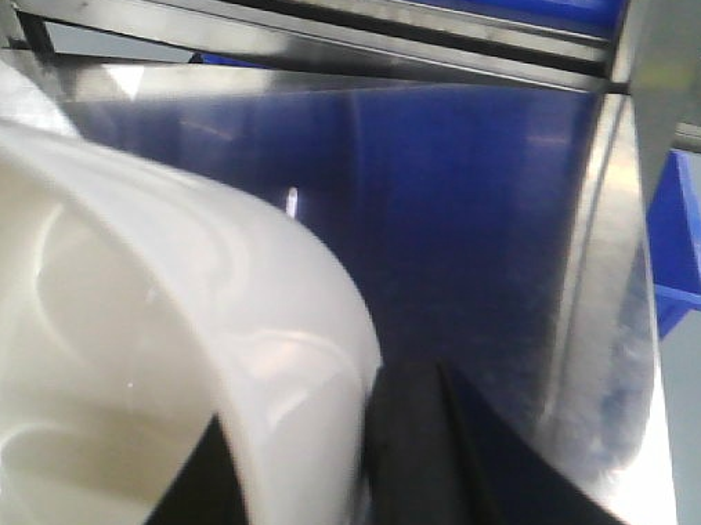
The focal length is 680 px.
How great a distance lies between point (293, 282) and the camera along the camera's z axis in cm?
10.6

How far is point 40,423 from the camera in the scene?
161 mm

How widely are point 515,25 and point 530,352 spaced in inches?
12.60

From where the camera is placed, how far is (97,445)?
0.161m

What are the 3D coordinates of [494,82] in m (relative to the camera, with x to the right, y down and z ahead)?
(0.126, -0.158, 0.596)

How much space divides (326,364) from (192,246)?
26 mm

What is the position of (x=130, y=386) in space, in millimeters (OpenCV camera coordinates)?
(-52, 29, 163)

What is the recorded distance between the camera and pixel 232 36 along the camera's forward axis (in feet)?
2.022

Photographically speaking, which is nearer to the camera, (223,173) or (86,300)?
(86,300)

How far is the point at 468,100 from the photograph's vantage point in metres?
0.572

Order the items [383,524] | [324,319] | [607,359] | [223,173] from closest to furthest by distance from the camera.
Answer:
[383,524], [324,319], [607,359], [223,173]

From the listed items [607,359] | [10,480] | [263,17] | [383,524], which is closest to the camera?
[383,524]

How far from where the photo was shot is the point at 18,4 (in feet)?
2.118

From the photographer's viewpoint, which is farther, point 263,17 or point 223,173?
point 263,17

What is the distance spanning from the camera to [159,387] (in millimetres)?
164

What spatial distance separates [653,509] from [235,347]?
30.8 cm

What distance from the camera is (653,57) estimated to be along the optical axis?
54.1 centimetres

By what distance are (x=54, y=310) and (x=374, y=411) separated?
93 mm

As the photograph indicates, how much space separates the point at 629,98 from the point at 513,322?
0.262 metres

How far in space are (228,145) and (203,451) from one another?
47.7 cm

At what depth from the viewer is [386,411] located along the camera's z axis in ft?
0.340

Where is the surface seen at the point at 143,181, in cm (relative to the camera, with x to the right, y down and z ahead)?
(-3.0, -1.2, 10.0)
